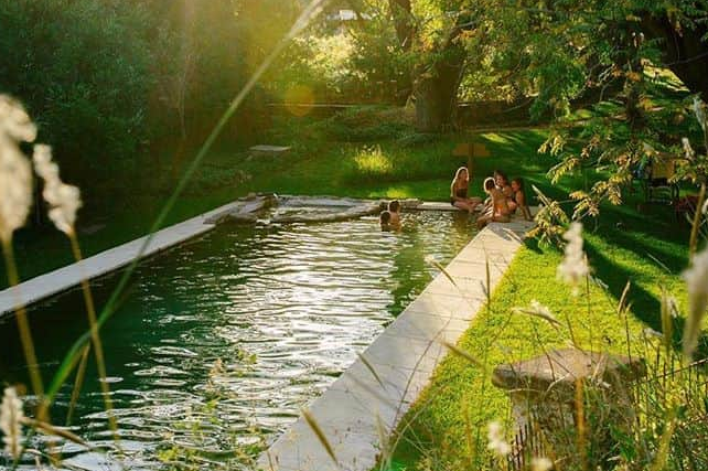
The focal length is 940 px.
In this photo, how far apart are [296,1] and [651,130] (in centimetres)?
1915

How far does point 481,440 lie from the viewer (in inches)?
227

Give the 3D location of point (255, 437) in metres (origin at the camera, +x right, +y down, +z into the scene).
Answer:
(-0.71, 1.44, 6.76)

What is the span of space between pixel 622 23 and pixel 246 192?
9.32 meters

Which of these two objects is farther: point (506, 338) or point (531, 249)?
point (531, 249)

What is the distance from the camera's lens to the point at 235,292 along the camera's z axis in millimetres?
11245

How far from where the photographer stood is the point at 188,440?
273 inches

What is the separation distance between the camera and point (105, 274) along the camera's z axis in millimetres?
11906

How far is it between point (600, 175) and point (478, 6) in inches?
365

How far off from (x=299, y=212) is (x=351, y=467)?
438 inches

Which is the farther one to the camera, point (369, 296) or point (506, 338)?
point (369, 296)

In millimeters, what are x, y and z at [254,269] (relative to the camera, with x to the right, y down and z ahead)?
(-1325, 451, 12433)

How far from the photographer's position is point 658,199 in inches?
654

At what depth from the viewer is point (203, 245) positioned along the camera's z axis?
46.4 ft

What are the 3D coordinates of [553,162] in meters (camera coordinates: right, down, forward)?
(4.61, -1.69, 21.71)

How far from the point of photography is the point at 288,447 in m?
6.14

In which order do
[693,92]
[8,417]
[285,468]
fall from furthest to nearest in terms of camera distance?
[693,92], [285,468], [8,417]

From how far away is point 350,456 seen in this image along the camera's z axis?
19.7ft

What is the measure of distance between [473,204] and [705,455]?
13312mm

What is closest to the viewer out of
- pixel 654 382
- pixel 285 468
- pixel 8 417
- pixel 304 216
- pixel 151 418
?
pixel 8 417

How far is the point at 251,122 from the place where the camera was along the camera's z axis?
86.6 ft

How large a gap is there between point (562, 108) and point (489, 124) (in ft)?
60.2
